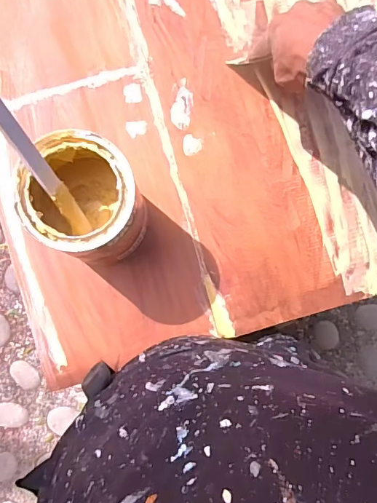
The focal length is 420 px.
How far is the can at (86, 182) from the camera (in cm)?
43.8
